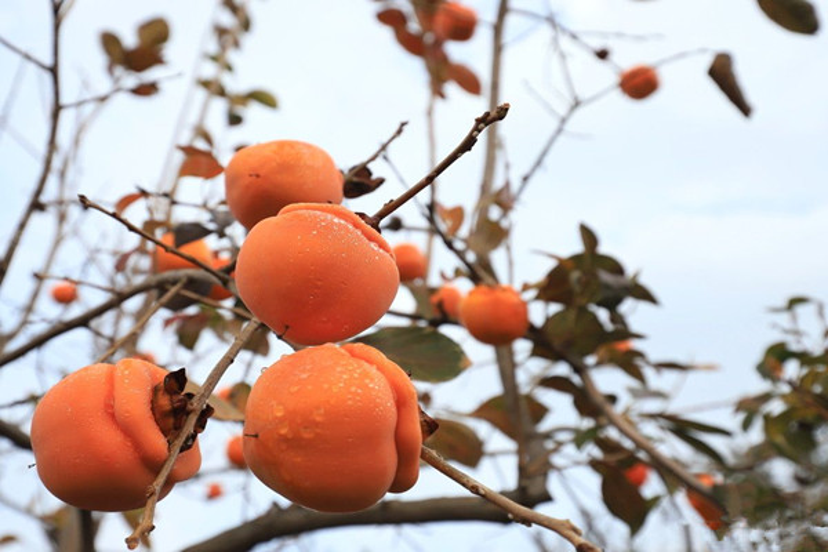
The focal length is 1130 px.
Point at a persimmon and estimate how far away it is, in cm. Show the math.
Location: (334, 428)
Opposite edges: (244, 421), (421, 435)
Size in pixels = √((421 − 244)² + (435 − 421)²) = 178 px
Real size ≈ 6.6 cm
Distance = focal length × real size ÷ size in pixels = 1130 × 6.6 ÷ 178 = 41.9 cm
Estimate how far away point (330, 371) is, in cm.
42.5
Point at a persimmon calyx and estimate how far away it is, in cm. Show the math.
Location: (177, 409)
Opposite edges: (166, 376), (188, 449)
Size in pixels = √((188 − 166)² + (449 − 376)²) = 76 px
Real size ≈ 2.9 cm
Distance = focal length × real size ÷ size in pixels = 1130 × 2.9 ÷ 76 = 43.1 cm
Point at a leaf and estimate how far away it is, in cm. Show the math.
Location: (420, 352)
Opposite edges: (355, 338), (468, 366)
Size in pixels = √((468 − 355)² + (366 − 338)²) = 116 px
Real size ≈ 6.2 cm
Distance = focal length × real size ÷ size in pixels = 1130 × 6.2 ÷ 116 = 60.4 cm
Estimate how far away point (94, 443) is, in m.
0.428
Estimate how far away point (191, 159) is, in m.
0.664
